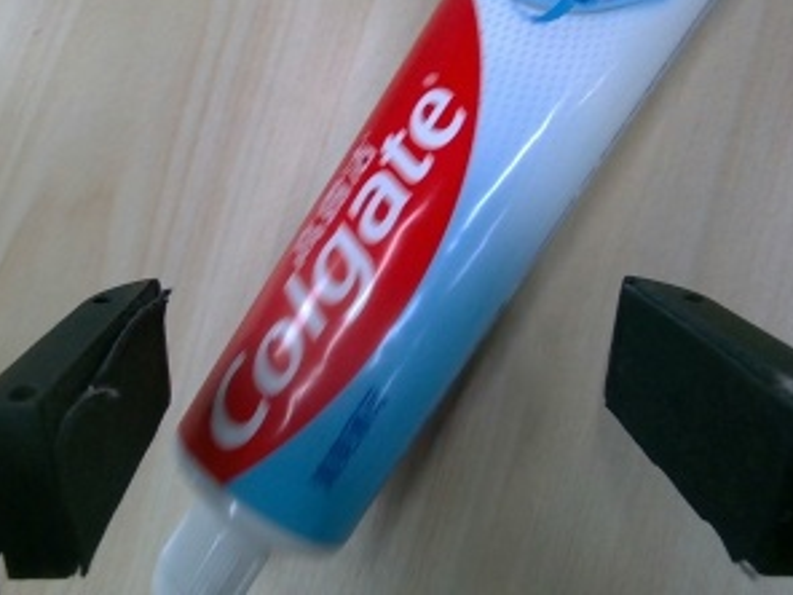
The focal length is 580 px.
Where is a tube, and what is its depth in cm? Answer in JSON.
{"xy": [558, 25], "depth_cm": 10.3}
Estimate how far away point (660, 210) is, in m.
0.126
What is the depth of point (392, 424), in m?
0.099
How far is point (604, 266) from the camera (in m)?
0.128
